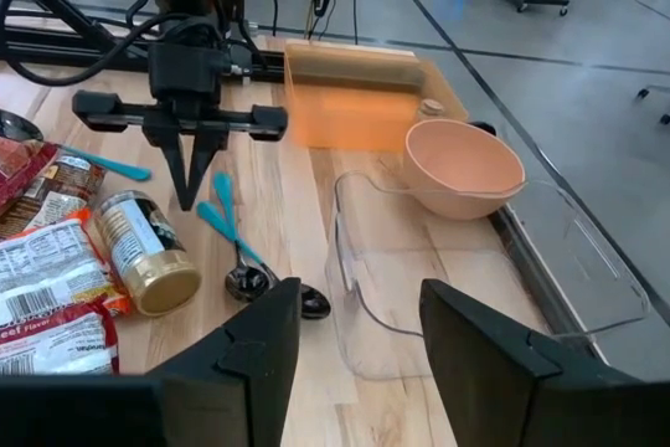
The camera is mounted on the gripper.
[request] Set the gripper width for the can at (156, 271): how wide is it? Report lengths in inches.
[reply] about 2.2 inches
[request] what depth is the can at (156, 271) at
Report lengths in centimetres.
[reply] about 32.9 centimetres
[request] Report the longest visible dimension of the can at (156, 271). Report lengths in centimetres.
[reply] about 11.8 centimetres
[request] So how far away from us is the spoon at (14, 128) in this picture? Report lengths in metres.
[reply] about 0.453 metres
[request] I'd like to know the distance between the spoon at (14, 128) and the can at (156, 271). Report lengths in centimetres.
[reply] about 28.9 centimetres
